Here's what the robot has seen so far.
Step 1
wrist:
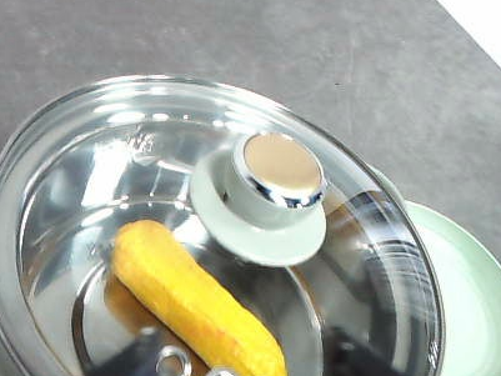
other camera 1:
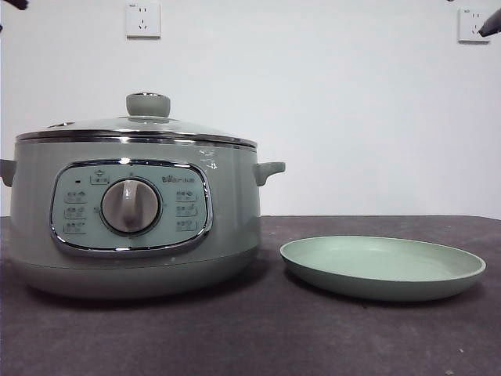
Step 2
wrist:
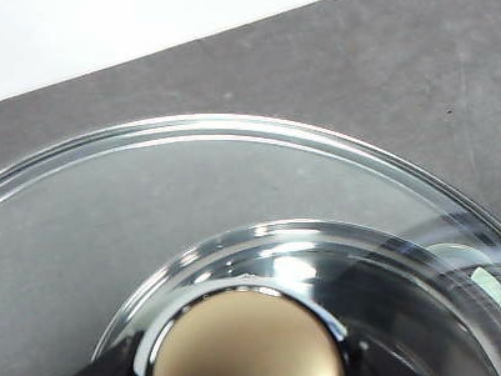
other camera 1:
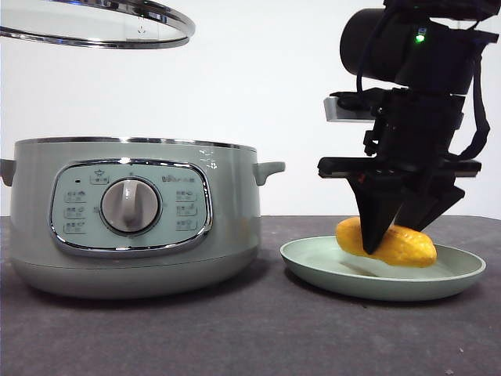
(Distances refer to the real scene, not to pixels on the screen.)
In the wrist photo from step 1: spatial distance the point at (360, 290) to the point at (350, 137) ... 0.324 metres
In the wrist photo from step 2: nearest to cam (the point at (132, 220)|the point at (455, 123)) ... the point at (132, 220)
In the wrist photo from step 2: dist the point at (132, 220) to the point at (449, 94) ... 0.439 metres
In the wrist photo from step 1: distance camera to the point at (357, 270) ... 0.361 metres
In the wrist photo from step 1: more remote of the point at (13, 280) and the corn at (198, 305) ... the corn at (198, 305)
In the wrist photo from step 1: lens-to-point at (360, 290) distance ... 0.358 metres
